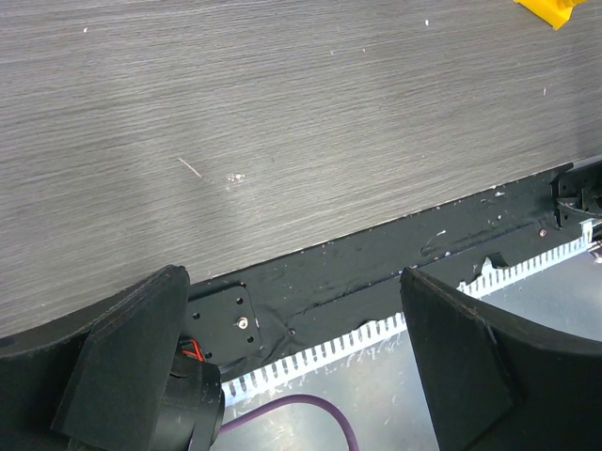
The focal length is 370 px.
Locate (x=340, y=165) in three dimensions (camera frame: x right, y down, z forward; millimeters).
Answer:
(38, -61, 364)

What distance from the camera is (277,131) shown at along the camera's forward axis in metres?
0.337

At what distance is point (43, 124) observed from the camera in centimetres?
27.4

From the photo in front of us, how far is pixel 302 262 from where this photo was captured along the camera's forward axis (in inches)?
14.37

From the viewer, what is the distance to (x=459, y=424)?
0.097 m

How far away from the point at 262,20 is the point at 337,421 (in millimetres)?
412

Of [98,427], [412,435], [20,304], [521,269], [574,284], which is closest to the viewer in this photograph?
[98,427]

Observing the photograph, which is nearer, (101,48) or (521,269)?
(101,48)

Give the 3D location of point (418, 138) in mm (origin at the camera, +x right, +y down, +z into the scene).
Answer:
(123, -94, 391)

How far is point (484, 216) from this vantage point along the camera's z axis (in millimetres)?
439

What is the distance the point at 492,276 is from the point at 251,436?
337mm

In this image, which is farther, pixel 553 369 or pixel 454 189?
pixel 454 189

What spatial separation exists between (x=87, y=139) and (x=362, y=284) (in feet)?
0.939

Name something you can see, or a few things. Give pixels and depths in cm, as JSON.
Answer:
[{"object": "tabletop", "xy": [282, 122], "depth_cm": 33.8}]

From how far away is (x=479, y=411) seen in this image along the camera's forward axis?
0.087m

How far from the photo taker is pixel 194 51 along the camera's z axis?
303mm

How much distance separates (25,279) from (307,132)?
0.263 meters

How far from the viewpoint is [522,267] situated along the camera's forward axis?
1.558ft
